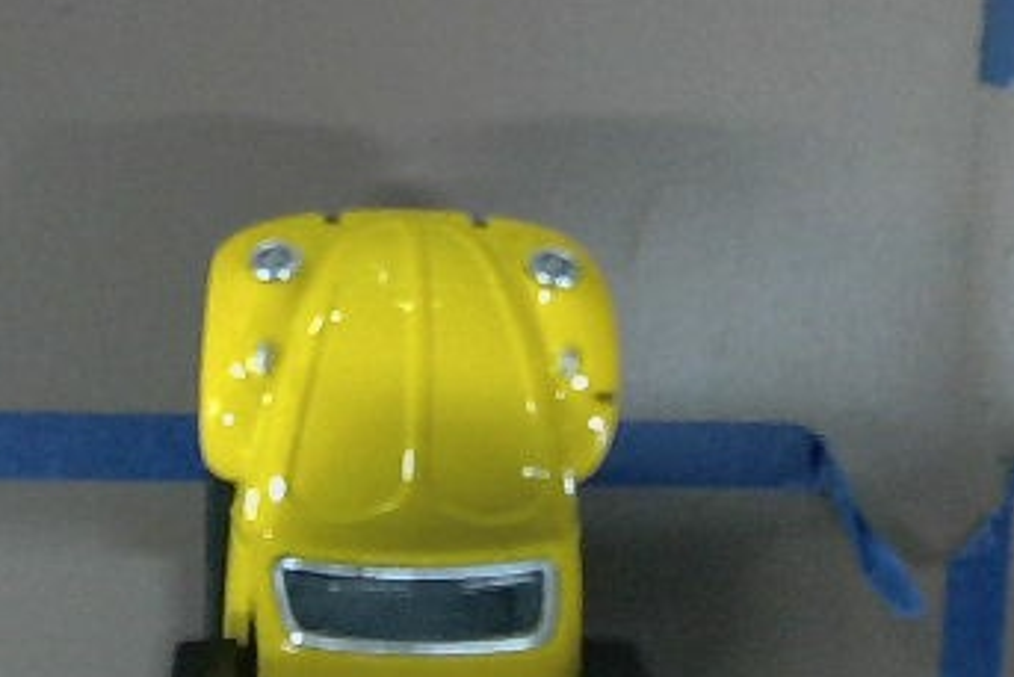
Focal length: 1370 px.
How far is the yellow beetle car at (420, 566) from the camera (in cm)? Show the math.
Physical size ~ 3.8 cm
Opposite edges: (226, 566), (577, 566)
Size in pixels = 577 - 226 = 351 px
Depth = focal length * physical size / size in pixels = 1370 * 3.8 / 351 = 14.8 cm
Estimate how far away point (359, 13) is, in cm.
20.1
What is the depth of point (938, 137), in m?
0.21
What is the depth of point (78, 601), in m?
0.20
